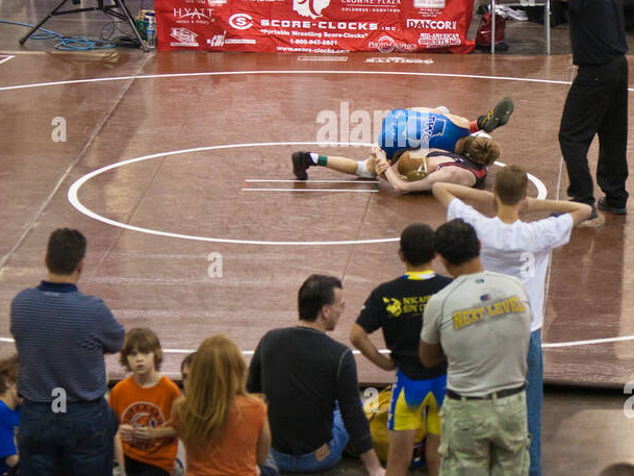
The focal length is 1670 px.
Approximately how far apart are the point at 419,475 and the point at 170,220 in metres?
3.82

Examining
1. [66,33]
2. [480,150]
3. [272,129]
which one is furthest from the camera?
[66,33]

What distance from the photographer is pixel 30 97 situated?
14.3 metres

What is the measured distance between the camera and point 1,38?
16.2m

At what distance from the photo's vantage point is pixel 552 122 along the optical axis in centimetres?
1336

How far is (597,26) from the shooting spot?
1096cm

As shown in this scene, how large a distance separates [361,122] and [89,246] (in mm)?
3098

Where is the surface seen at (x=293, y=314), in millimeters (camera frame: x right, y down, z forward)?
(-145, 461, 10150)

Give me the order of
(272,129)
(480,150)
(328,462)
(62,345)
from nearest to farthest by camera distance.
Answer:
(62,345), (328,462), (480,150), (272,129)

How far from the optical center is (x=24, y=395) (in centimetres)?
699

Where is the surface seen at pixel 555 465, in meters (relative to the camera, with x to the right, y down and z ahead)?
(1.20, 1.14, 8.42)

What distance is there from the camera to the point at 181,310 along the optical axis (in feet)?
33.6

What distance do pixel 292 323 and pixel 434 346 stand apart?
2985 mm

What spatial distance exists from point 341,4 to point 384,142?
3.93 meters

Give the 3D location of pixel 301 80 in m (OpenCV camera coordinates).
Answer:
(-0.14, -1.39, 14.72)

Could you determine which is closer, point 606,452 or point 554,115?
point 606,452

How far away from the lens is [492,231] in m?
7.62

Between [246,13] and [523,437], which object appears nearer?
[523,437]

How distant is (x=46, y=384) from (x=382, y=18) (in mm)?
9210

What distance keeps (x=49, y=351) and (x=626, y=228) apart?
5.48 metres

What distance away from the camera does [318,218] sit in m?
11.6

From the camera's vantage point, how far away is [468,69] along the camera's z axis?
14942 millimetres

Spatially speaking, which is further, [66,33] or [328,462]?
[66,33]
